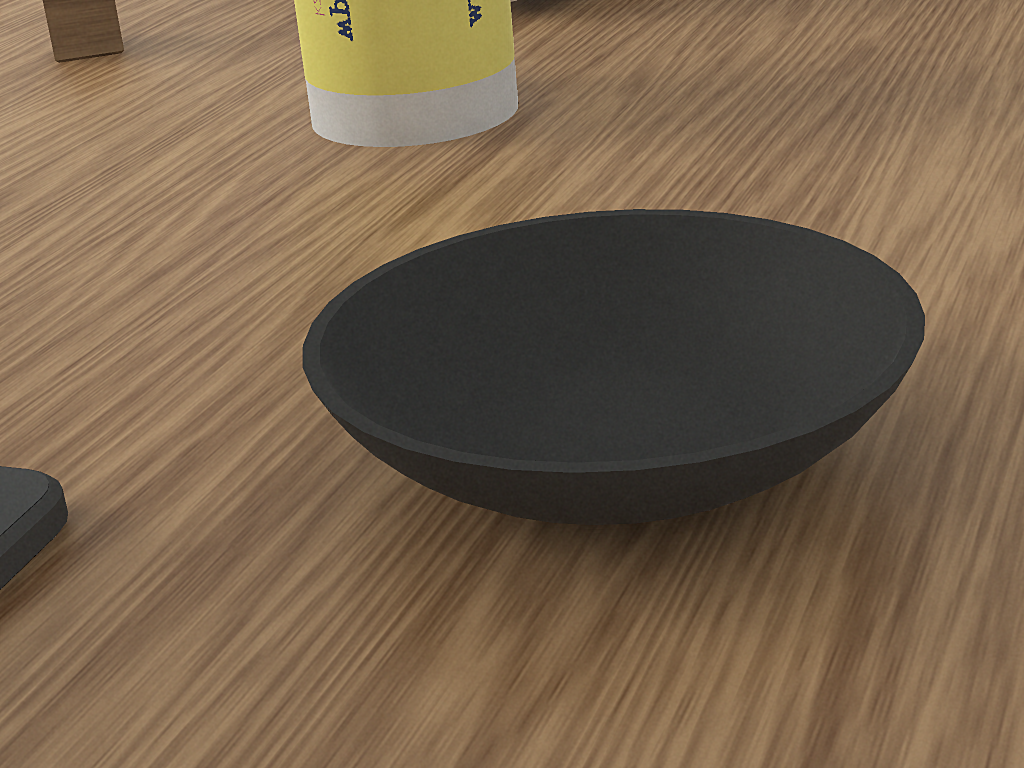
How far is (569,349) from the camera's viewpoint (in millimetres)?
328

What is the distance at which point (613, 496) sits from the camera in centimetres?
24.9

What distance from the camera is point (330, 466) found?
305mm

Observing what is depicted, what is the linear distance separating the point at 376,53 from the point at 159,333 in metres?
0.128

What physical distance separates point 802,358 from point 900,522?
0.153 ft

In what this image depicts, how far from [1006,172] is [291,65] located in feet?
0.815

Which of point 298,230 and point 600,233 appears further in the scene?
point 298,230

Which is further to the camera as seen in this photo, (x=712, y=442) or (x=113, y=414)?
(x=113, y=414)

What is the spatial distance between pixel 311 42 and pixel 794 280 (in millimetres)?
201

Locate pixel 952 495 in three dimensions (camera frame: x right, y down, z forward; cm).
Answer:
(7.3, 1.9, 27.8)

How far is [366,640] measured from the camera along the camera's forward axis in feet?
0.834

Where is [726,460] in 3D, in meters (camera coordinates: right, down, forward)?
(0.032, 0.011, 0.245)

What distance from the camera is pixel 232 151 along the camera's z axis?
0.477m

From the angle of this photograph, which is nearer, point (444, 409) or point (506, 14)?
point (444, 409)

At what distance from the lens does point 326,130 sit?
1.571 feet

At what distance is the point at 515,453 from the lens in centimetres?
29.5

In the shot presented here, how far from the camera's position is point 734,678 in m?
0.238

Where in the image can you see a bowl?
(614, 360)
